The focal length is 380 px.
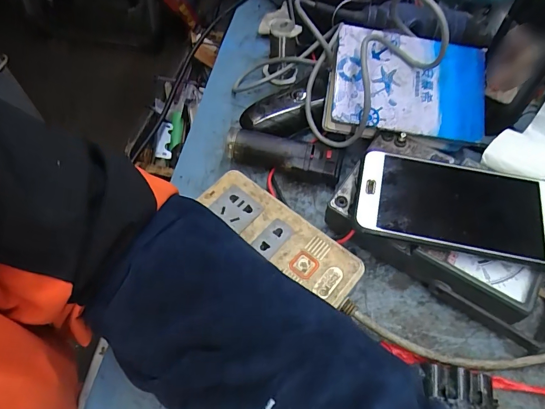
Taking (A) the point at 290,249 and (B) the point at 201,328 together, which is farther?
(A) the point at 290,249

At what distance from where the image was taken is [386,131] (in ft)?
1.140

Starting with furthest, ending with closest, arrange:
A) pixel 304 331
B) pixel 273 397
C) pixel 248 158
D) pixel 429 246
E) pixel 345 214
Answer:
pixel 248 158 > pixel 345 214 > pixel 429 246 > pixel 304 331 > pixel 273 397

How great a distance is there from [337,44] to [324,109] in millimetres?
60

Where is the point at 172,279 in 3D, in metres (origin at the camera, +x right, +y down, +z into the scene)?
(-0.057, 0.042, 0.218)

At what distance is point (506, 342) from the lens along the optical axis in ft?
0.966

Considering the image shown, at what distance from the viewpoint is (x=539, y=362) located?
0.910 feet

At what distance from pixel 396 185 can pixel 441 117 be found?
3.80 inches

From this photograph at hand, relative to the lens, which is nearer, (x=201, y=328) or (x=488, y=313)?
(x=201, y=328)

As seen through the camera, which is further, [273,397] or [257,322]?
[257,322]

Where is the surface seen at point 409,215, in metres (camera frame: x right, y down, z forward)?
(0.106, 0.008, 0.292)

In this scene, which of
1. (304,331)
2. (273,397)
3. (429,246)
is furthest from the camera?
(429,246)

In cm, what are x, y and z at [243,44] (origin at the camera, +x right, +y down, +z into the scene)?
(-3.8, -20.5, 48.8)

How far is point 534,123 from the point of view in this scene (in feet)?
1.209

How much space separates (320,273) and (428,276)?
3.47 inches

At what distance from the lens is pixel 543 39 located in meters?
0.305

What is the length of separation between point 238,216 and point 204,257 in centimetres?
9.8

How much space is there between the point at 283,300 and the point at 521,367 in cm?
20.4

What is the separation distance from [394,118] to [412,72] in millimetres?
47

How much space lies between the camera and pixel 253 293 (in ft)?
0.717

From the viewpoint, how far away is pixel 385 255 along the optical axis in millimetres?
314

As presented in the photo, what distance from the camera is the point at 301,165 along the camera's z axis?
0.355m

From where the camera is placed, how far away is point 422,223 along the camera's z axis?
288 millimetres
